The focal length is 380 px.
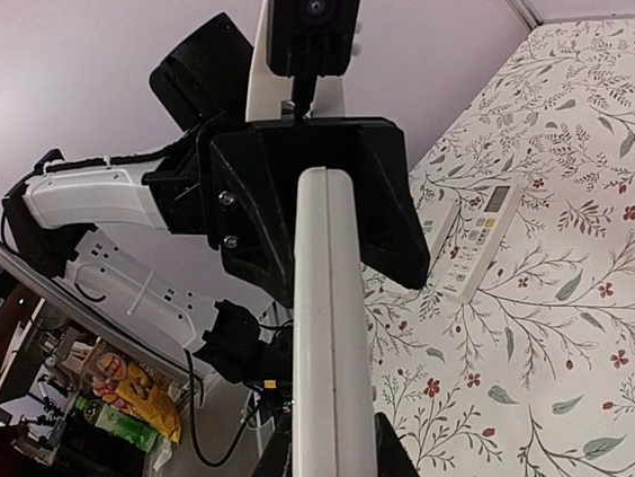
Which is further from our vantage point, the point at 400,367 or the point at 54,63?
the point at 54,63

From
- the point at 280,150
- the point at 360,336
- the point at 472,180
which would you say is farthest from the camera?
the point at 472,180

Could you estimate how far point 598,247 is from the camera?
0.909ft

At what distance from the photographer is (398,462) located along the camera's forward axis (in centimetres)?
6.8

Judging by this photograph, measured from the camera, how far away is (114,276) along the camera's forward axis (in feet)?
1.335

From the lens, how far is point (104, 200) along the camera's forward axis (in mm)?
307

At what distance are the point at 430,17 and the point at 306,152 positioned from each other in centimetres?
58.3

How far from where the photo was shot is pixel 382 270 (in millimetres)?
159

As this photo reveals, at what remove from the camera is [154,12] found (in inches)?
19.75

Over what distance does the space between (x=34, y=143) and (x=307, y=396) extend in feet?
2.299

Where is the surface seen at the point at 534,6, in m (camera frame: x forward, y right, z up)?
(0.573, 0.421, 0.454)

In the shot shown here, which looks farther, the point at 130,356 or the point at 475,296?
the point at 130,356

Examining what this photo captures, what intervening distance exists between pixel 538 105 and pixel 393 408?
434mm

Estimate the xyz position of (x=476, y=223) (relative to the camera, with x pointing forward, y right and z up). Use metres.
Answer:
(0.399, 0.175, 0.016)

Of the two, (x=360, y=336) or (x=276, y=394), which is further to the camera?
(x=276, y=394)

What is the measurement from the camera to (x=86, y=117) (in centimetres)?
54.0

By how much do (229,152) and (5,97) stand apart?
65.0cm

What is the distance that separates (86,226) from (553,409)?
1.663 feet

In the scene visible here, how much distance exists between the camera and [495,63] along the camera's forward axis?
640mm

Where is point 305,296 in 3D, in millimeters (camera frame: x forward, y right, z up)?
(85, -3, -13)

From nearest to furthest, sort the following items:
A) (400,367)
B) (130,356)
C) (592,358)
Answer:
(592,358)
(400,367)
(130,356)

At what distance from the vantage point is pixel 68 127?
53.7cm

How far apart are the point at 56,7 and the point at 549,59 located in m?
0.809
